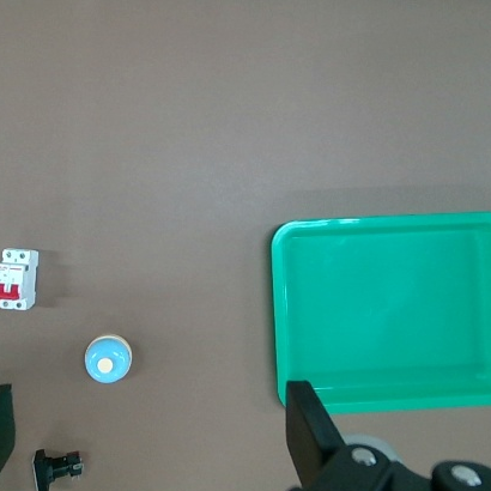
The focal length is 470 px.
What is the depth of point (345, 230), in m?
0.644
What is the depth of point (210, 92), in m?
0.654
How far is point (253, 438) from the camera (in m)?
0.650
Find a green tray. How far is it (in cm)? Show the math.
Position in the image: (394, 307)
Edge pixels: (390, 217), (399, 408)
Size in the image = sqrt((399 - 390)^2 + (408 - 217)^2) = 191 px
Actual size: about 26.3 cm
Distance from the camera = focal length * actual size / size in the image = 470 * 26.3 / 191 = 64.7 cm
